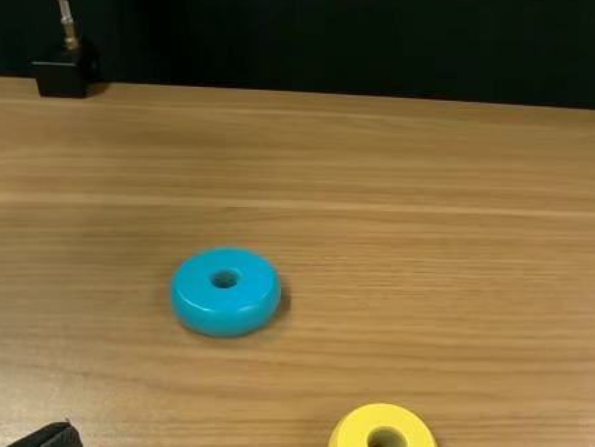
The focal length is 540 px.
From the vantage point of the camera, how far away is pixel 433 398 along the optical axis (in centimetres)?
27.0

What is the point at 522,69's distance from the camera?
683 mm

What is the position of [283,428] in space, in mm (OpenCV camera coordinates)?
(-7, 99, 253)

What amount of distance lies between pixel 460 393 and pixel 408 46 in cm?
51.8

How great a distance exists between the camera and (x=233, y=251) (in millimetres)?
333

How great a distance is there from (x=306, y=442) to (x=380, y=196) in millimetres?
232

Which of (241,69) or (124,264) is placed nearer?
(124,264)

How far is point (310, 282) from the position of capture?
343mm

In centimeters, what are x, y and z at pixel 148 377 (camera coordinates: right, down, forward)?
(-7.7, 7.9, 27.7)

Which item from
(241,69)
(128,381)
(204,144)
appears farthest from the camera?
(241,69)

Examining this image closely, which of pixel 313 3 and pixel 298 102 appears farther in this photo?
pixel 313 3

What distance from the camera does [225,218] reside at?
0.398m

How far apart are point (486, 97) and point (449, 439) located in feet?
1.840

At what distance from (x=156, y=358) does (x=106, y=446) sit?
54 mm

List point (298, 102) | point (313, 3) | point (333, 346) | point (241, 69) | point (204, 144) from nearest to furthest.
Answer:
point (333, 346) < point (204, 144) < point (298, 102) < point (313, 3) < point (241, 69)

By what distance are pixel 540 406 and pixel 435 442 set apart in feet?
0.210

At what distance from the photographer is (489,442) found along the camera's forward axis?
0.248 metres

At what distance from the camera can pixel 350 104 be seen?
587 millimetres

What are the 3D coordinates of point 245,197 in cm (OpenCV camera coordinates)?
(-3.9, -1.9, 42.3)

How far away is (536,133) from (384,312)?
334 mm

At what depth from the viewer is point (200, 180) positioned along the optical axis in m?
0.442

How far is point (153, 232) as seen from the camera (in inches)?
15.03
